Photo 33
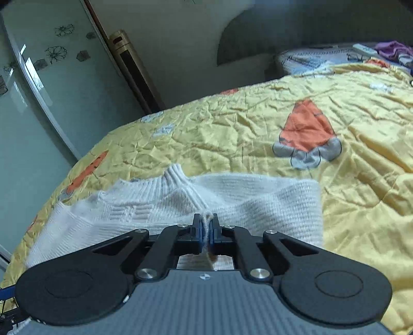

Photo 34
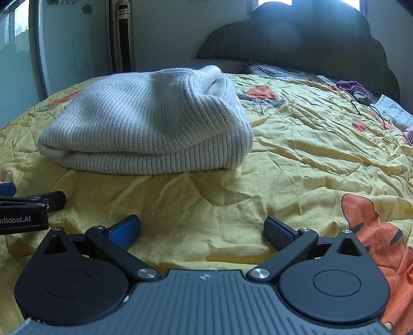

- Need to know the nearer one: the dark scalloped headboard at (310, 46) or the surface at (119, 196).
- the surface at (119, 196)
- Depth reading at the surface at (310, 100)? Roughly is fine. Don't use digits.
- four hundred twenty-eight millimetres
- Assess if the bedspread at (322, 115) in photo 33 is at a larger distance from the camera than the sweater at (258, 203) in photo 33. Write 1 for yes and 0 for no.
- 1
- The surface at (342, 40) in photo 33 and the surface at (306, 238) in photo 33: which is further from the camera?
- the surface at (342, 40) in photo 33
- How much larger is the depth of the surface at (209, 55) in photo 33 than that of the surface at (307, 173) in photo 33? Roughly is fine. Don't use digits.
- nine hundred twenty-five millimetres
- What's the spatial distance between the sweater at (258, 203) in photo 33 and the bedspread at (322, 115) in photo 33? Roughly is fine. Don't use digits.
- two hundred twenty-six millimetres
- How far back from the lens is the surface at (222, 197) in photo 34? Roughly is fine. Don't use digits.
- one hundred sixty-four millimetres
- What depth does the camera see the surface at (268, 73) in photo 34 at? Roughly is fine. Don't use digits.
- eight hundred eighty-six millimetres
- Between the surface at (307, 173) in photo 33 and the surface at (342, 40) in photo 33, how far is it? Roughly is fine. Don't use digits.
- one thousand three hundred twenty-two millimetres
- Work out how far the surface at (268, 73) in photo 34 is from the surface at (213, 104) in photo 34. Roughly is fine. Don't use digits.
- nine hundred forty millimetres
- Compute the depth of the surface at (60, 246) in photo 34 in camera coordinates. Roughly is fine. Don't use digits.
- sixty-four millimetres
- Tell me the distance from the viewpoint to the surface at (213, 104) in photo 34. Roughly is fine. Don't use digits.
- one hundred forty-eight millimetres
